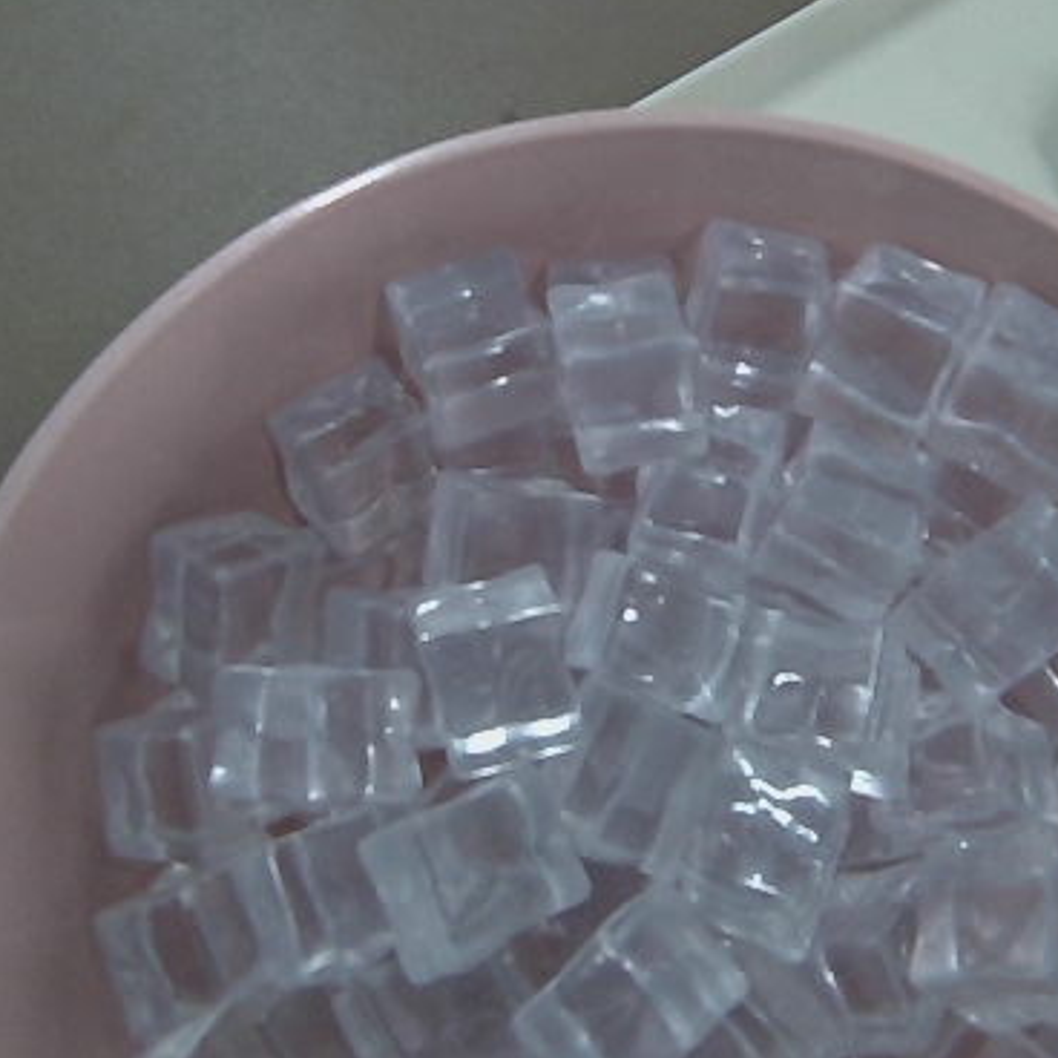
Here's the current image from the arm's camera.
**Question:** Tell me if the ice located at x=478, y=866 is wider than 2 inches. Return a boolean.
**Answer:** False

**Question:** Camera-to-ice located at x=478, y=866 range (inches)?
**Answer:** 7.7 inches.

